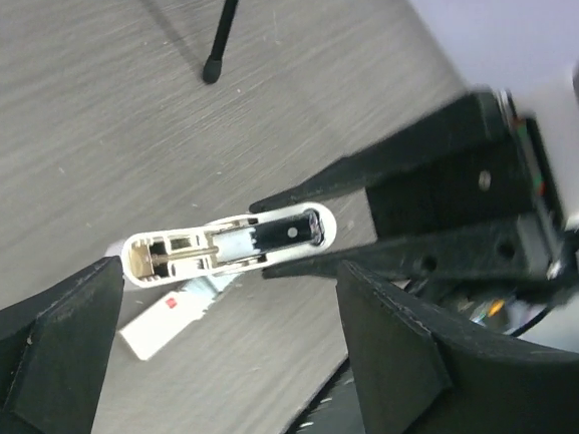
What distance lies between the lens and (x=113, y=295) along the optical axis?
13.2cm

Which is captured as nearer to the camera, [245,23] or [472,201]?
[472,201]

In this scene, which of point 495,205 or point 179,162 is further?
point 179,162

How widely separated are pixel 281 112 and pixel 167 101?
0.134 m

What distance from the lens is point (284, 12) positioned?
53.8cm

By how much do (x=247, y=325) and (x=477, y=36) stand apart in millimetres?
562

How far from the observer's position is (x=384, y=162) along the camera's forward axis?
0.690ft

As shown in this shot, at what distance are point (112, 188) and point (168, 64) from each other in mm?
149

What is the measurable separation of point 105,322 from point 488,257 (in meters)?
0.152

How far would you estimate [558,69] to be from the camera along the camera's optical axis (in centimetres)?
65.1

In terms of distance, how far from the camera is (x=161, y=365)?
1.160 feet

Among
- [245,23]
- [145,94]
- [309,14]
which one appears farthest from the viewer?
[309,14]

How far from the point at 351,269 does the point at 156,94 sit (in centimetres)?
34.8

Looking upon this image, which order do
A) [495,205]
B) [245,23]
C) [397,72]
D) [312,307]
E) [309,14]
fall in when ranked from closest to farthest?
1. [495,205]
2. [312,307]
3. [245,23]
4. [309,14]
5. [397,72]

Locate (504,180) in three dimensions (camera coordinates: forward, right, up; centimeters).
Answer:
(19.4, 8.9, 1.5)

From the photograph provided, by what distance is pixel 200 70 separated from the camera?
0.450 m

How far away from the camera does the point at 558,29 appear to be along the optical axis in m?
0.625

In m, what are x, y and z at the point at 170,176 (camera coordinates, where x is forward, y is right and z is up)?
(0.401, -0.114, 0.038)

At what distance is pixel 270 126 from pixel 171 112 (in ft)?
0.373

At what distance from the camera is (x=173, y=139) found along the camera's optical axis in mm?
413

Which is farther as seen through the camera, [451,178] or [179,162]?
[179,162]

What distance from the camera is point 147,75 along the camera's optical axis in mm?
416

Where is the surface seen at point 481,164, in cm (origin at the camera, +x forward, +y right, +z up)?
(20.1, 8.3, 2.3)
